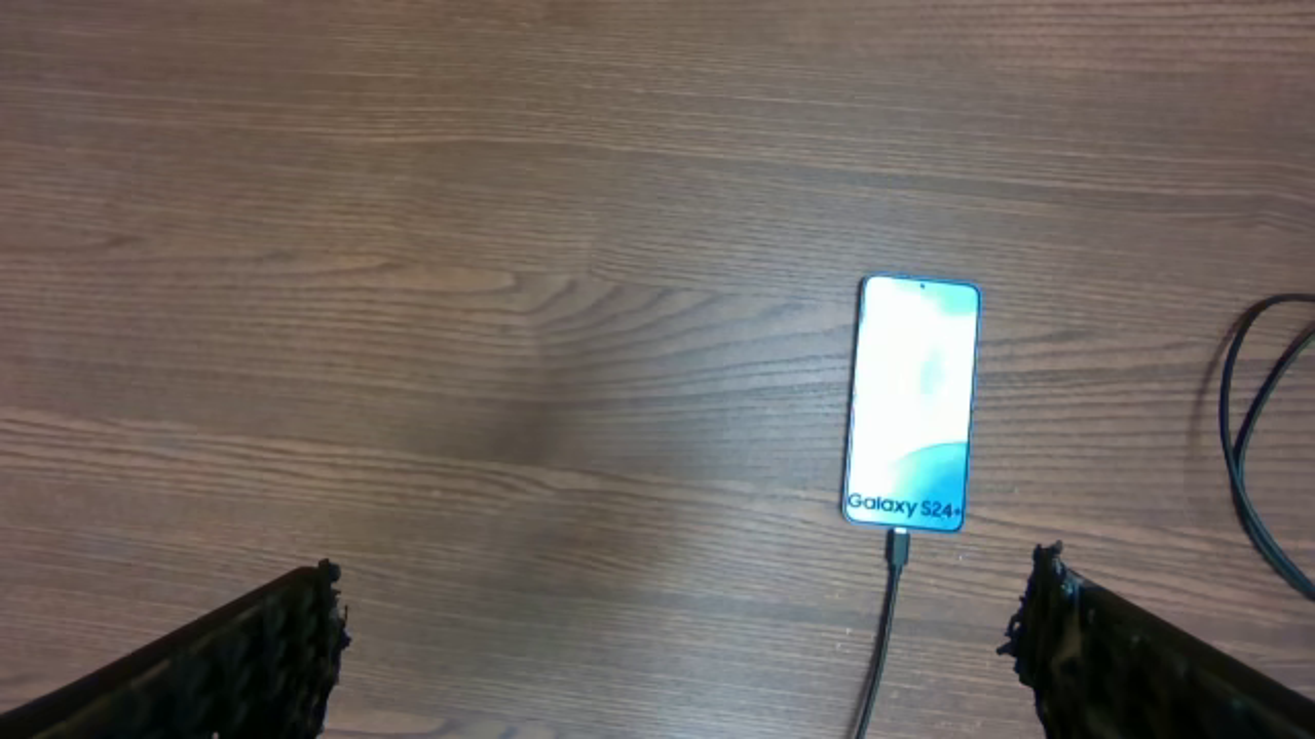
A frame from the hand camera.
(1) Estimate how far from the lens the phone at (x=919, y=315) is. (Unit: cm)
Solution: Approximately 42.2 centimetres.
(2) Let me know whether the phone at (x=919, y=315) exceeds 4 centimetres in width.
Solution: Yep.
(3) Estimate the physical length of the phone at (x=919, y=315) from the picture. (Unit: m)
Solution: About 0.155 metres, I think.
